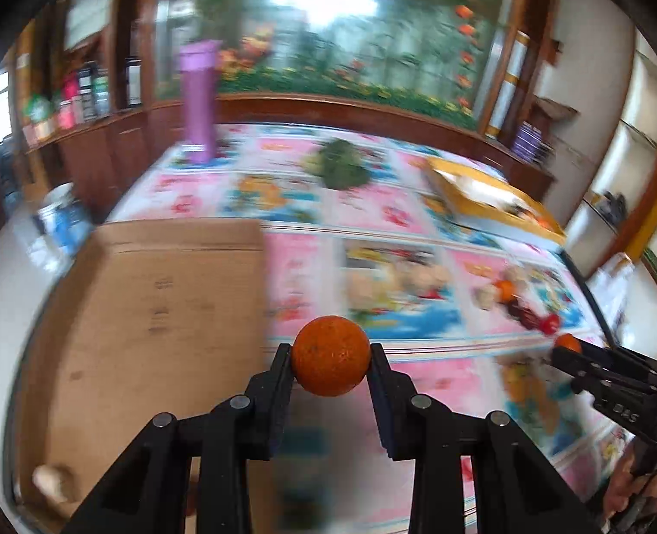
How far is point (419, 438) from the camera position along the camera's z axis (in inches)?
2.47

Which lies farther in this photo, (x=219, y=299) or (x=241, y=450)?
(x=219, y=299)

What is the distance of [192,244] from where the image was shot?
0.256 m

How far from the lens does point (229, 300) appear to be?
0.716ft

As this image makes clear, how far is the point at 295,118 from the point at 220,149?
813 millimetres

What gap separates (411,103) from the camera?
113.6 centimetres

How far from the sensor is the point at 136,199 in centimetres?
30.8

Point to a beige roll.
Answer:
(51,483)

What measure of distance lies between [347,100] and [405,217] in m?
1.038

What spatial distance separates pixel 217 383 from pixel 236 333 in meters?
0.045

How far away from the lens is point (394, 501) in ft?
0.399

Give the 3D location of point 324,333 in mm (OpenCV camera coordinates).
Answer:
(-2, 28, 108)

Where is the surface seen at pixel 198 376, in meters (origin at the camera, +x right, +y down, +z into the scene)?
(-0.095, 0.078, 0.165)

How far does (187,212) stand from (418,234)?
0.303 meters

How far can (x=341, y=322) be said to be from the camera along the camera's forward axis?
113mm

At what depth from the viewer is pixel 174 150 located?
418 millimetres

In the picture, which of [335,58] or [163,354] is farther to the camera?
[335,58]

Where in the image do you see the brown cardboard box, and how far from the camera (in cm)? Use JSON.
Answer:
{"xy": [155, 318], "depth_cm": 19.0}

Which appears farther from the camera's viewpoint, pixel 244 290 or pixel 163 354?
pixel 244 290
